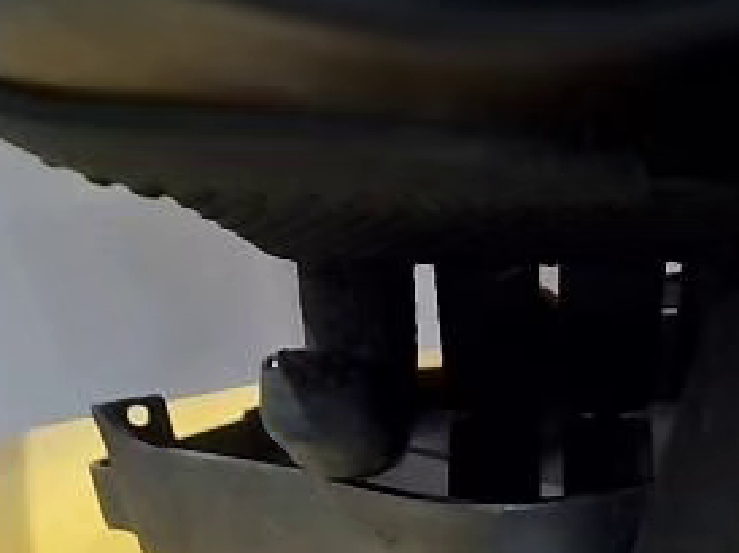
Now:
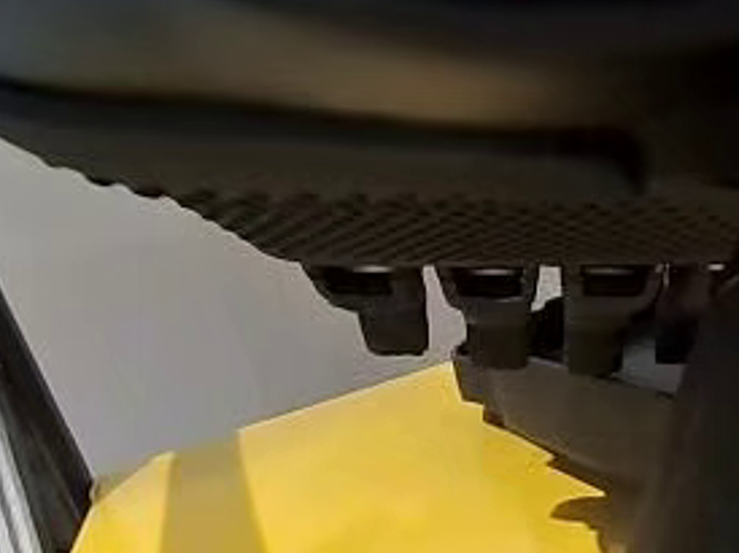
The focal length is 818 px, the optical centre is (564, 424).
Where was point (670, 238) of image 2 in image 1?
on the gripper
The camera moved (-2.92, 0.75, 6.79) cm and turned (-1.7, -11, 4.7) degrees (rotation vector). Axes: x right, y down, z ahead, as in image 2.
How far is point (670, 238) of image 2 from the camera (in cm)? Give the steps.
Same point in image 1: it moves with the camera, so can't triangulate
Depth by eye: about 7.5 cm
